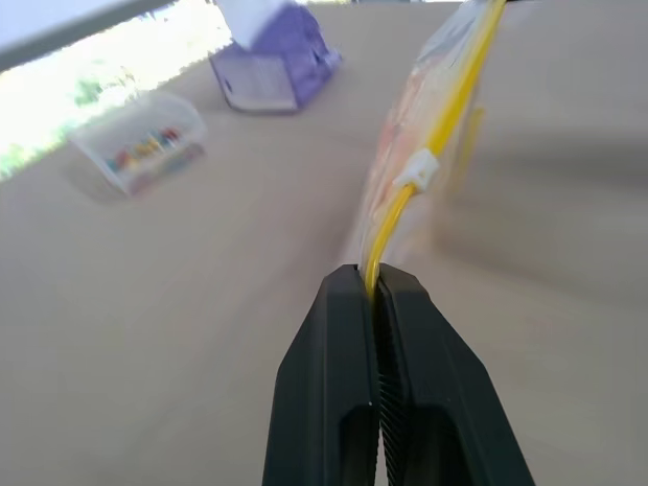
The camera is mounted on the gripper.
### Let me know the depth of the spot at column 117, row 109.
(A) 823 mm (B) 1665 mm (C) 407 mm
C

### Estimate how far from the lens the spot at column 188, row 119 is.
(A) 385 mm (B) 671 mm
A

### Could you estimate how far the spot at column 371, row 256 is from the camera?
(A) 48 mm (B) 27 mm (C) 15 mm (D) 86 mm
D

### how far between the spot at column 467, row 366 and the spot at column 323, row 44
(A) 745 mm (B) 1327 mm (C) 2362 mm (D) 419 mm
D

